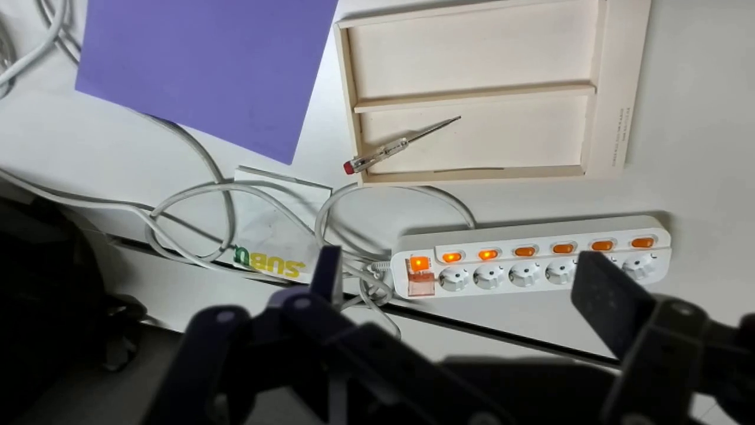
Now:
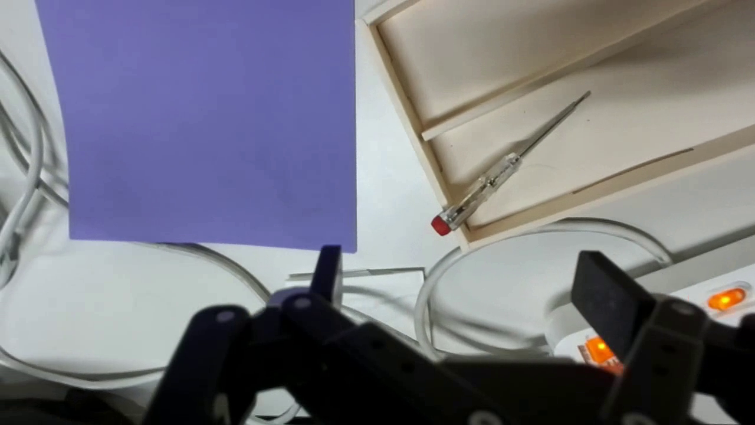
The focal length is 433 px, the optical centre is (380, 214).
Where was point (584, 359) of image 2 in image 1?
[406, 267]
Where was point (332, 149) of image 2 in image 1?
[294, 92]
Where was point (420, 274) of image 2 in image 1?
[328, 191]
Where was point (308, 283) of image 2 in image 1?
[251, 175]
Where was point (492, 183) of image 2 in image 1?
[386, 152]
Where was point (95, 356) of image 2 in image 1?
[65, 178]
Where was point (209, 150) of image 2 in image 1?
[203, 61]
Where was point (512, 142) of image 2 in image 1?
[408, 130]
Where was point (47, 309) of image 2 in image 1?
[31, 131]
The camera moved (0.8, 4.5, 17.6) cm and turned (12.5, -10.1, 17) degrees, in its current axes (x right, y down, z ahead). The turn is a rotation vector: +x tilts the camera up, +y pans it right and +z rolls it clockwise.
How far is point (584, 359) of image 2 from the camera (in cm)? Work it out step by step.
In image 1: (406, 267)
Lens distortion: small
Without the rotation = (406, 267) rotated by (-12.5, 10.1, -17) degrees = (517, 346)
Disparity in x = 517 − 584 = -67 px
Pixels from centre = 517 − 380 = 137 px
Depth = (focal length × move right − pixels from centre × move ahead) ÷ disparity = (433 × 0.8 − 137 × 17.6) ÷ (-67) = (346.4 − 2411.2) ÷ (-67) = -2064.8 ÷ (-67) = 30.8 cm
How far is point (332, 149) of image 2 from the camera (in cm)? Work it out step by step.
In image 1: (294, 92)
Lens distortion: small
Without the rotation = (294, 92) rotated by (-12.5, 10.1, -17) degrees = (356, 208)
Disparity in y = 208 − 149 = 59 px
Pixels from centre = 208 − 214 = -6 px
Depth = (focal length × move down − pixels from centre × move ahead) ÷ disparity = (433 × 4.5 − (-6) × 17.6) ÷ 59 = (1948.5 − (-105.6)) ÷ 59 = 2054.1 ÷ 59 = 34.8 cm
